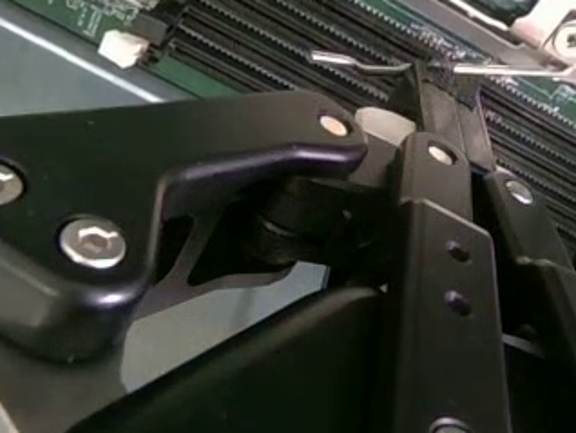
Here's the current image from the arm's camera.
The camera is separated from the spot at [553, 430] by 3 inches.
A string stretched from the spot at [230, 158] to the spot at [567, 365] would measure 2 inches.
Seen from the camera, the spot at [89, 153] lies at a depth of 4 inches.
The distance separating the spot at [553, 430] and the spot at [102, 62] is roughly 6 inches.
